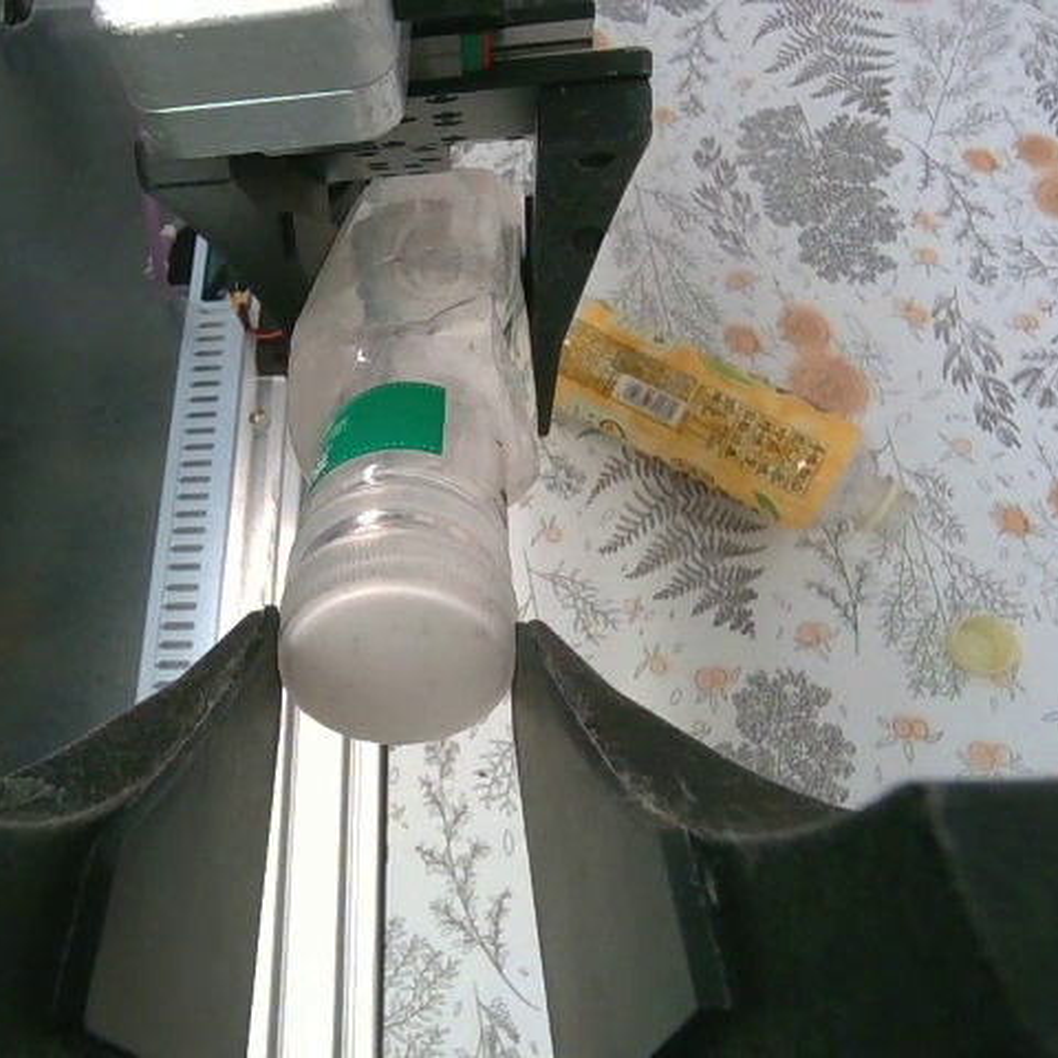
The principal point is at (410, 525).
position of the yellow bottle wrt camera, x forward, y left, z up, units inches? 17.2, -5.9, 2.1
